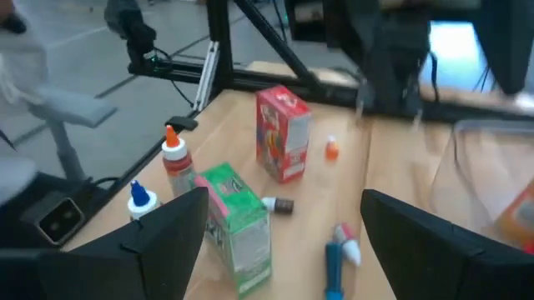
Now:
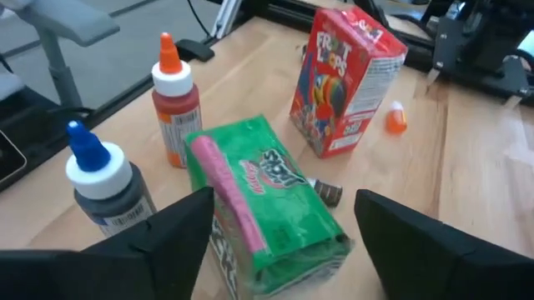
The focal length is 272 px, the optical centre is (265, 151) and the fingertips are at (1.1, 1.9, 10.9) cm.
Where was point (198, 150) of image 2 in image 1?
[197, 182]
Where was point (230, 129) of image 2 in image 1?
[212, 170]
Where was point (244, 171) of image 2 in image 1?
[219, 187]
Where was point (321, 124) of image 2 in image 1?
[275, 161]
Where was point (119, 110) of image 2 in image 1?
[136, 175]
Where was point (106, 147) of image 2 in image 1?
[147, 192]
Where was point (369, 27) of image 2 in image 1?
[288, 98]
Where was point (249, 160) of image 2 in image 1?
[221, 183]
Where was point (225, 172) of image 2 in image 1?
[211, 189]
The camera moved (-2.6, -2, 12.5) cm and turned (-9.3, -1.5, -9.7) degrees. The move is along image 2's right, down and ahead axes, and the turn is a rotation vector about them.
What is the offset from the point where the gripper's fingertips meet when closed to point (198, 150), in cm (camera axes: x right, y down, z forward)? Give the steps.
Same point in image 1: (197, 182)
Lens distortion: small
Without the rotation = (197, 182) rotated by (9.3, 1.5, 9.7) degrees = (204, 127)
Shift in y = 127 - 150 = -23 px
Pixels from centre = 127 - 151 = -24 px
Depth = (focal length × move down - pixels from centre × move ahead) / shift = (272 × (-2) - (-24) × 12.5) / (-23) = (-544 - (-300)) / (-23) = -244 / (-23) = 10.6 cm
Right of the camera = (x - centre x) × depth / focal length = (198 - 265) × 10.6 / 272 = -2.6 cm
Down from the camera = (y - centre y) × depth / focal length = (150 - 151) × 10.6 / 272 = 0.0 cm
From the fingertips = (right, down, depth) - fingertips = (-2.6, 0.0, 10.6) - (1.1, 1.9, 10.9) = (-3.7, -1.9, -0.3) cm
Between the fingers? no
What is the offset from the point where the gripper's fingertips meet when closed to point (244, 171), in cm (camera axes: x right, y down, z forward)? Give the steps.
Same point in image 1: (219, 187)
Lens distortion: small
Without the rotation = (219, 187) rotated by (9.3, 1.5, 9.7) degrees = (225, 135)
Shift in y = 135 - 171 = -36 px
Pixels from centre = 135 - 151 = -16 px
Depth = (focal length × move down - pixels from centre × move ahead) / shift = (272 × (-2) - (-16) × 12.5) / (-36) = (-544 - (-200)) / (-36) = -344 / (-36) = 9.6 cm
Right of the camera = (x - centre x) × depth / focal length = (244 - 265) × 9.6 / 272 = -0.7 cm
Down from the camera = (y - centre y) × depth / focal length = (171 - 151) × 9.6 / 272 = 0.7 cm
From the fingertips = (right, down, depth) - fingertips = (-0.7, 0.7, 9.6) - (1.1, 1.9, 10.9) = (-1.8, -1.2, -1.3) cm
Between the fingers? maybe
